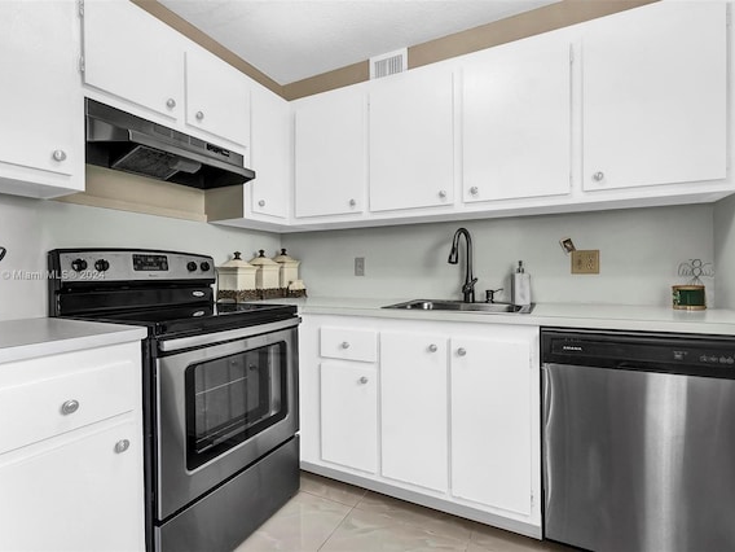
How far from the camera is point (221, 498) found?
1.55 m

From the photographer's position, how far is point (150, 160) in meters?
1.75

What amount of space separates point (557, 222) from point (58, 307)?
92.2 inches

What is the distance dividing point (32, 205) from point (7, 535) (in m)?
1.18

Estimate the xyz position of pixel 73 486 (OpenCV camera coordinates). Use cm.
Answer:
(-83, 59, 110)

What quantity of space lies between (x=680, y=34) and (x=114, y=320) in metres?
2.41

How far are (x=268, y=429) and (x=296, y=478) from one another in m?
0.38

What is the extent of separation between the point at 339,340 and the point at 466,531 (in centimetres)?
100

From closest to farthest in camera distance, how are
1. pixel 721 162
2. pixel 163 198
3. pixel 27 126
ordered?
pixel 27 126 → pixel 721 162 → pixel 163 198

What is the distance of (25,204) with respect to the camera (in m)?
1.52

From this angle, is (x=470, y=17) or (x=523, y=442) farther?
(x=470, y=17)

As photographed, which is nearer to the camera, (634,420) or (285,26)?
(634,420)

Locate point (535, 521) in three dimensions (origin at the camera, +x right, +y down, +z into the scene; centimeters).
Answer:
(66, 97, 162)

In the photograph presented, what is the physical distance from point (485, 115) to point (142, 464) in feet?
6.63

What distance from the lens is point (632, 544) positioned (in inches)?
57.6

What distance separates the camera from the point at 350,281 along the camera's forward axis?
2708 mm

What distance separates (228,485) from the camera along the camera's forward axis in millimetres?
1577

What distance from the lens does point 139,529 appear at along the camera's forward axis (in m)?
1.28

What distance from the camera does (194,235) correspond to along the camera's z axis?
88.2 inches

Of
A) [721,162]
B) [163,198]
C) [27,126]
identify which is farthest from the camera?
[163,198]

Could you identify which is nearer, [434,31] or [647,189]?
[647,189]

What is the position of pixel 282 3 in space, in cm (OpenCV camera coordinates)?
(-41, -132, 194)

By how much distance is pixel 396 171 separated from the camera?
85.6 inches
